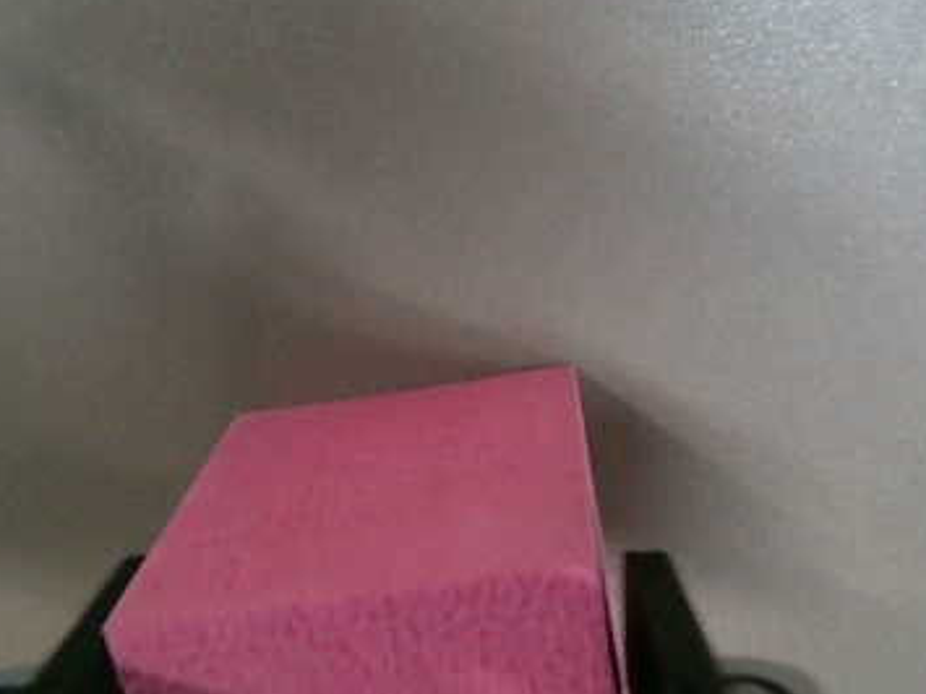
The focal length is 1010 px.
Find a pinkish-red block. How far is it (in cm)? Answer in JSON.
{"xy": [358, 637], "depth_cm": 11.1}
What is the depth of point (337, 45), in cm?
15.5
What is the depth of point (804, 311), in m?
0.16
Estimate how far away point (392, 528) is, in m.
0.12
